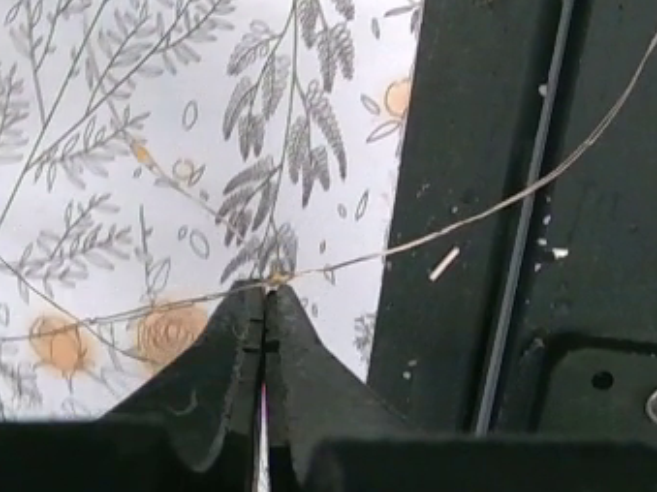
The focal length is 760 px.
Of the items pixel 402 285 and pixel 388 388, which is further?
pixel 402 285

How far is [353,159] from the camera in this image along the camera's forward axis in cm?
21.9

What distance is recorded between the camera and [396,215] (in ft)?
0.75

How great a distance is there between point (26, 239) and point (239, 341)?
141 millimetres

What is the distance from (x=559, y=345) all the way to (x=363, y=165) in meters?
0.08

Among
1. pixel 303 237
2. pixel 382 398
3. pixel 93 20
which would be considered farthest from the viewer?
pixel 303 237

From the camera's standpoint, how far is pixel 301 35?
0.21m

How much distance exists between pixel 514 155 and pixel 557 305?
0.156 ft

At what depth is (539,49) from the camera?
0.693 feet

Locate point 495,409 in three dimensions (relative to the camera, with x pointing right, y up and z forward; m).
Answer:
(0.053, -0.052, 0.249)

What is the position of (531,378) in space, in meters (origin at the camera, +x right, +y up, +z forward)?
(0.062, -0.041, 0.241)

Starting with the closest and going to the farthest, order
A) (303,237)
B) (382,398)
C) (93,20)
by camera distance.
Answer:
1. (382,398)
2. (93,20)
3. (303,237)

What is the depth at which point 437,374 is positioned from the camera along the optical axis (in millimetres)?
247

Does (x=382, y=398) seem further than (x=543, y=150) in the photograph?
No

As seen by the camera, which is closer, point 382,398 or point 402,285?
point 382,398

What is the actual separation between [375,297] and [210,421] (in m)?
0.15

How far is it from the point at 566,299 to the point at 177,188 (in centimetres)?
12.1

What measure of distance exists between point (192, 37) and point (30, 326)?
0.11 meters

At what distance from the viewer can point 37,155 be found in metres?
0.22

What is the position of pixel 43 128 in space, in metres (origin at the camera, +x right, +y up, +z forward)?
(-0.085, 0.035, 0.218)

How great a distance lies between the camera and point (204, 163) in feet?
0.72

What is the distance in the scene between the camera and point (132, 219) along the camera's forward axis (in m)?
0.23

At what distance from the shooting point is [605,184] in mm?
220
